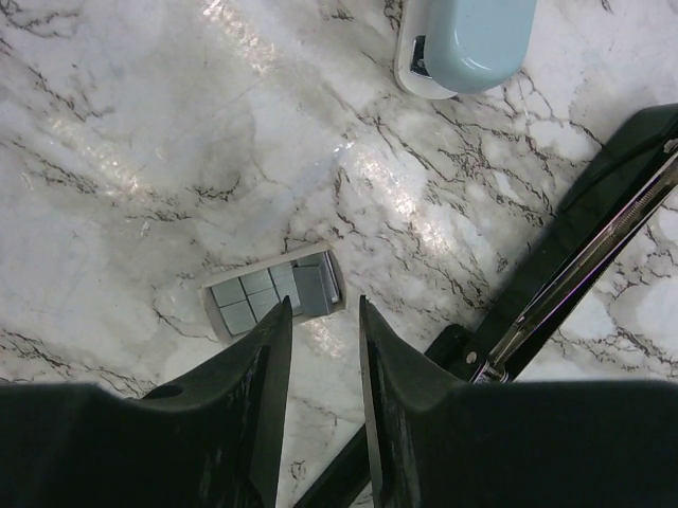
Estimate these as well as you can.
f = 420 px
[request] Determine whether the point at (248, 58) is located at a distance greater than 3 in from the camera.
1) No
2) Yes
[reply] 2
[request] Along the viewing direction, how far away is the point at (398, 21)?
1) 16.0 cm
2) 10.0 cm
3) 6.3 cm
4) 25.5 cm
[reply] 1
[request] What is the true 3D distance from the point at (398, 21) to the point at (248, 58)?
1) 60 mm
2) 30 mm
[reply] 1
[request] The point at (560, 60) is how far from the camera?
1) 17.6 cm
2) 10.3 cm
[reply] 1
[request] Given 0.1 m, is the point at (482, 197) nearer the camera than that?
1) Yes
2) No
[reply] 2
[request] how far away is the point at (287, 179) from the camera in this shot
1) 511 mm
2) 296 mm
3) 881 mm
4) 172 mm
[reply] 4
